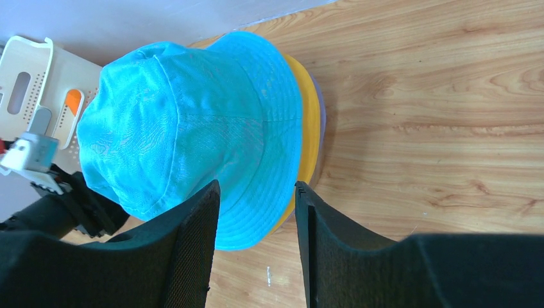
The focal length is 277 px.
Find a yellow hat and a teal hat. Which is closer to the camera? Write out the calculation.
Yellow hat: pixel (308, 128), depth ≈ 28.6 cm
Teal hat: pixel (192, 128), depth ≈ 20.3 cm
Comparison: 20.3 < 28.6
Closer to the camera: teal hat
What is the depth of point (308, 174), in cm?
29.5
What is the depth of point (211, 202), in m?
0.125
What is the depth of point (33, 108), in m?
0.739
